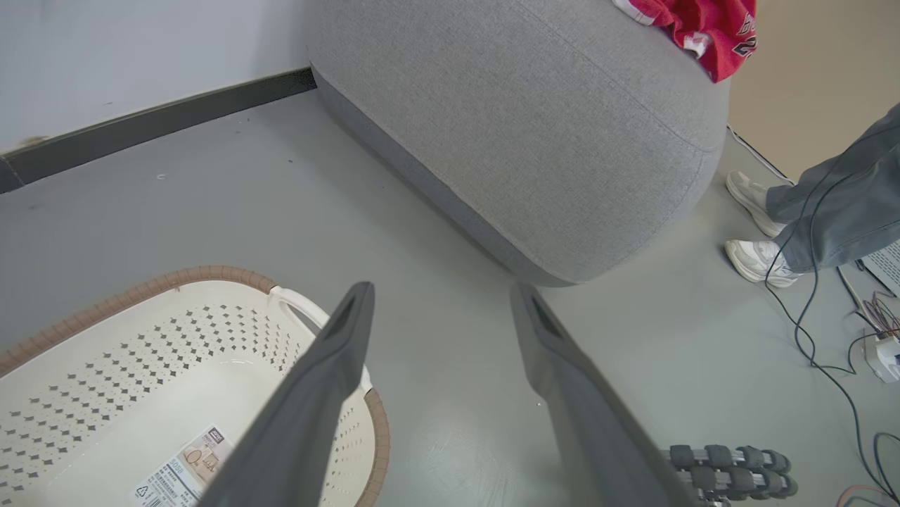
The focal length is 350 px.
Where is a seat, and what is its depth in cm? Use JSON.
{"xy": [534, 134], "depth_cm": 36.6}
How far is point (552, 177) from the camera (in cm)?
38.3
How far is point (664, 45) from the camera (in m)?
0.349
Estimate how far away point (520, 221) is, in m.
0.443
